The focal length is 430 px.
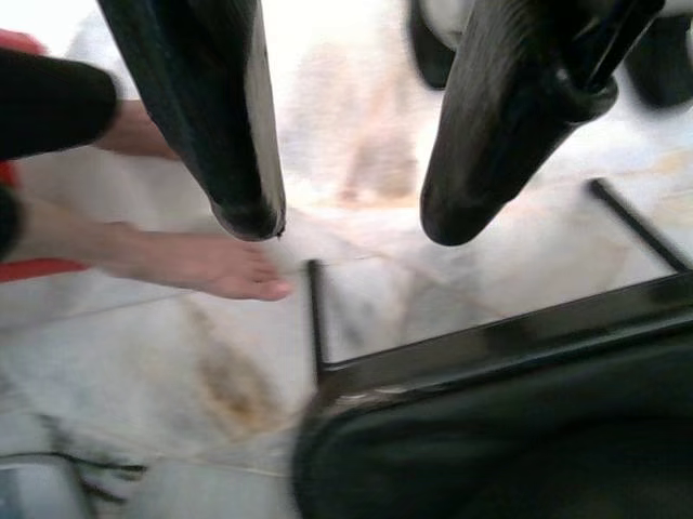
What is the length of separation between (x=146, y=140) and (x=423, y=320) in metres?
0.470

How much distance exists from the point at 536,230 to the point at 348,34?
37.2 cm

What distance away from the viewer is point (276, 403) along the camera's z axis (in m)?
0.691

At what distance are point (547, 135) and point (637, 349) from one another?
18.0 cm

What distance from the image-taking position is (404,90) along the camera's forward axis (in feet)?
1.921

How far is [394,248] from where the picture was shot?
0.630 m

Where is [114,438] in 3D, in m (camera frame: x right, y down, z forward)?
(-0.421, 0.317, 0.784)

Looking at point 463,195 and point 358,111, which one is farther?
point 358,111

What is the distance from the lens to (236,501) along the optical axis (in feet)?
2.482

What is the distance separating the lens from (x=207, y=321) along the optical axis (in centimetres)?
67.7

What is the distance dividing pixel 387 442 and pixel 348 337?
439 mm

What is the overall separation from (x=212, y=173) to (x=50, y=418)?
963mm

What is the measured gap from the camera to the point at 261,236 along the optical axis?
0.332 ft

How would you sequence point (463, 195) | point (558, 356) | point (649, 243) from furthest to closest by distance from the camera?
point (649, 243) → point (558, 356) → point (463, 195)

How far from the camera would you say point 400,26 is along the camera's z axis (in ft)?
1.869

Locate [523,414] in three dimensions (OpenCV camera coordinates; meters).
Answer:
(0.085, 0.073, 0.209)

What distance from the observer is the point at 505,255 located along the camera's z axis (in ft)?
2.039

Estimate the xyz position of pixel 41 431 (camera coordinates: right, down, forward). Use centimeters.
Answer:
(-57.4, 31.7, 81.5)

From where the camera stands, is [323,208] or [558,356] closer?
[558,356]

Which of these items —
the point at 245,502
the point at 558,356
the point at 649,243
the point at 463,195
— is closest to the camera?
the point at 463,195

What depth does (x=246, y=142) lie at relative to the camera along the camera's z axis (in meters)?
0.065

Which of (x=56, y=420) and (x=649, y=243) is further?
(x=56, y=420)

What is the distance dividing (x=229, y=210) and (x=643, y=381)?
208 millimetres
